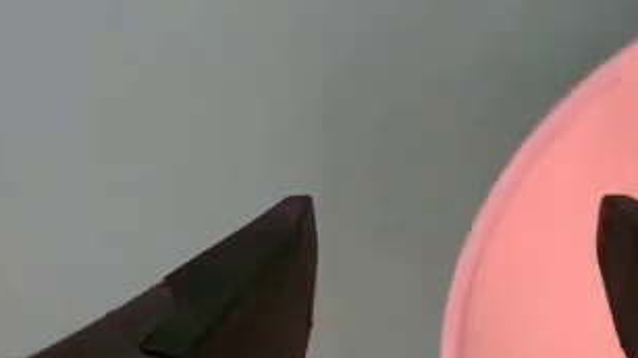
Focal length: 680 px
Is the point at column 628, row 348 more distant from the camera than 200 mm? Return a boolean.
False
Can you tell if the point at column 632, row 13 is more than 100 mm away from the camera? Return a boolean.
True
How far do you reckon the point at column 198, row 175 is from the point at column 628, row 348?
Around 152 mm.
So which is further, the point at column 32, row 157 or the point at column 397, row 184?
The point at column 32, row 157.
Find the distance between the point at column 435, row 321 and the camera.
Around 211 mm.
